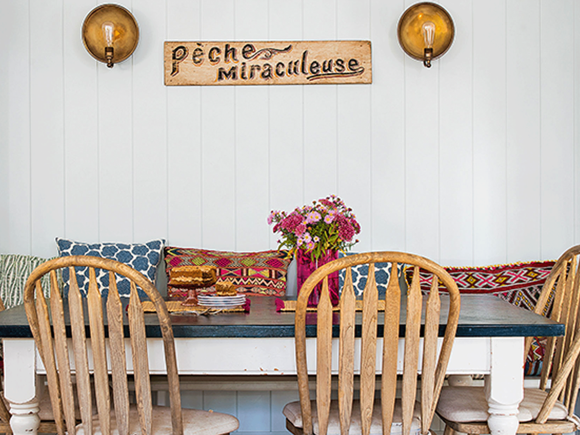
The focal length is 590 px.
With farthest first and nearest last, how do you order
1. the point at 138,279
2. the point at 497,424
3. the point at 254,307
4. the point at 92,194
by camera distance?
the point at 92,194 → the point at 254,307 → the point at 497,424 → the point at 138,279

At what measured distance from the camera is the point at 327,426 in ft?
5.29

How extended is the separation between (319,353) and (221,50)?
6.63 ft

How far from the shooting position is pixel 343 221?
76.7 inches

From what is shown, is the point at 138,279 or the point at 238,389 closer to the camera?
the point at 138,279

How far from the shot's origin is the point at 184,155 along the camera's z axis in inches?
122

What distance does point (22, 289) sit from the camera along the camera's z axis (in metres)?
2.73

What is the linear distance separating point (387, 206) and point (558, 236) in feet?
2.99

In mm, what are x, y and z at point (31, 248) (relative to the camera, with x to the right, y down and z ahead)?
(-1356, 163, 3033)

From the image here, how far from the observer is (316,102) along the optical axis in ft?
10.2

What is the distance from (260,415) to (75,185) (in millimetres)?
1529

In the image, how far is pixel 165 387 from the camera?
8.24 ft

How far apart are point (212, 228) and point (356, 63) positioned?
1.14 metres

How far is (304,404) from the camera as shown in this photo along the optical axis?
5.19ft

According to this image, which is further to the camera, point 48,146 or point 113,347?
point 48,146

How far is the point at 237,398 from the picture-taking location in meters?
3.02

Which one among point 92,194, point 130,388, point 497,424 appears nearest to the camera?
point 497,424

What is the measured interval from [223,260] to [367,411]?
4.84 feet

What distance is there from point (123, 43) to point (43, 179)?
82 centimetres

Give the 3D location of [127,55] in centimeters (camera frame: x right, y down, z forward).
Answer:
(-83, -83, 299)

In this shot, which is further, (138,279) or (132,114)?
(132,114)

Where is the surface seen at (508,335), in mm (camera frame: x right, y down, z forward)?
(594, 321, 1662)

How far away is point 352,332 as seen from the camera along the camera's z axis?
152 cm
